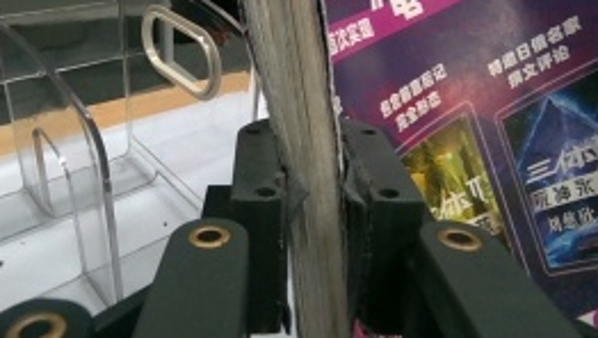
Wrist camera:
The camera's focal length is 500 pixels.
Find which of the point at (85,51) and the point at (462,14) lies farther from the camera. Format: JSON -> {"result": "point at (85,51)"}
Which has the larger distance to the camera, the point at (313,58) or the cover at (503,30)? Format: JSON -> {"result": "cover at (503,30)"}
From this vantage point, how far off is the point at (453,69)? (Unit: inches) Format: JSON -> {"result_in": 6.4}
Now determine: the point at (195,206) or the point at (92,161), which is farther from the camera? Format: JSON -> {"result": "point at (195,206)"}
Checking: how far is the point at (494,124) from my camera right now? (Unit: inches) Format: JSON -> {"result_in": 6.5}
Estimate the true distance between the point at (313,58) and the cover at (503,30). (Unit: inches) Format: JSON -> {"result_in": 4.2}
